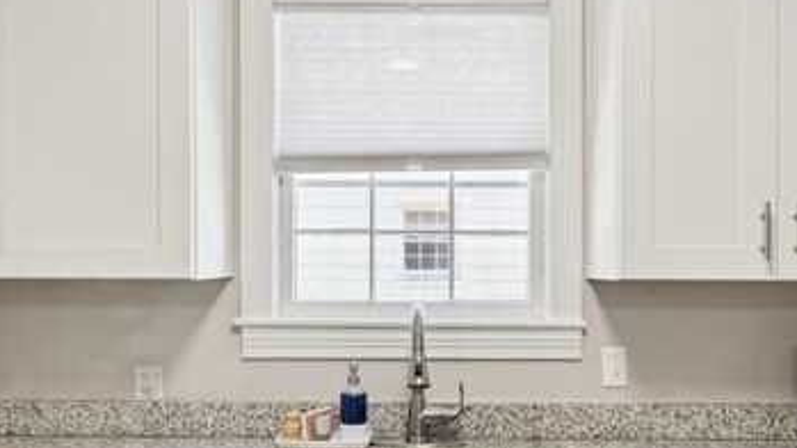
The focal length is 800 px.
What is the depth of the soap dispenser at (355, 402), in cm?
215.2
